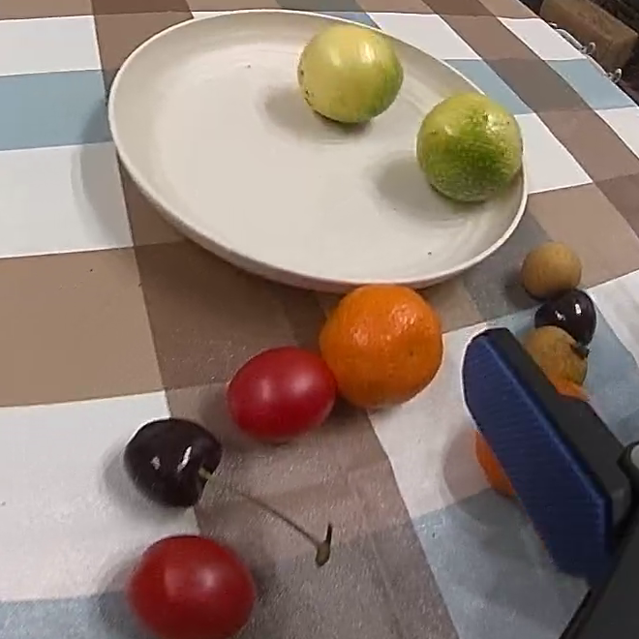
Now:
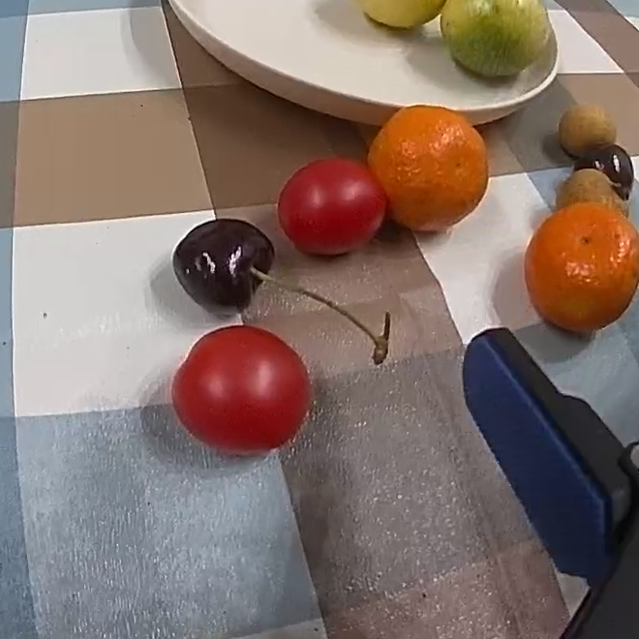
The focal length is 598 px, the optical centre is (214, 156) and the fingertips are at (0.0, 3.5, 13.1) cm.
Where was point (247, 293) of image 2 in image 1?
[196, 492]
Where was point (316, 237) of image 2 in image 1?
[265, 427]
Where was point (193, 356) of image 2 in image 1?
[145, 561]
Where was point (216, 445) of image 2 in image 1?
[168, 637]
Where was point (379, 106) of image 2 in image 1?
[332, 282]
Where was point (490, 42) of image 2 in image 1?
[455, 167]
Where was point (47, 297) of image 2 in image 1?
[6, 485]
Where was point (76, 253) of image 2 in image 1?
[32, 438]
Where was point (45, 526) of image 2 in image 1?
out of view
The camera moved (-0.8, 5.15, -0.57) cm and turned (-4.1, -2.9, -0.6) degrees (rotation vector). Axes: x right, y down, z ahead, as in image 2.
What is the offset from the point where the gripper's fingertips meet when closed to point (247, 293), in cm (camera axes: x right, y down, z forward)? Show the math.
In image 1: (196, 492)
Lens distortion: too large to triangulate
Depth by eye ≈ 17.8 cm
Right of the camera = (x − centre x) × depth ÷ focal length = (247 − 214) × 17.8 ÷ 598 = 1.0 cm
Down from the camera = (y − centre y) × depth ÷ focal length = (293 − 156) × 17.8 ÷ 598 = 4.1 cm
Offset = (right, down, depth) − fingertips = (1.0, 4.1, 17.8) − (0.0, 3.5, 13.1) = (1.0, 0.6, 4.7) cm
Between the fingers? no
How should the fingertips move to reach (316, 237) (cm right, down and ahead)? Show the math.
In image 1: (265, 427)
Lens distortion: too large to triangulate
Depth by eye ≈ 19.3 cm
Right of the camera = (x − centre x) × depth ÷ focal length = (316 − 214) × 19.3 ÷ 598 = 3.3 cm
Down from the camera = (y − centre y) × depth ÷ focal length = (237 − 156) × 19.3 ÷ 598 = 2.6 cm
Offset = (right, down, depth) − fingertips = (3.3, 2.6, 19.3) − (0.0, 3.5, 13.1) = (3.3, -0.9, 6.2) cm
Between the fingers? no
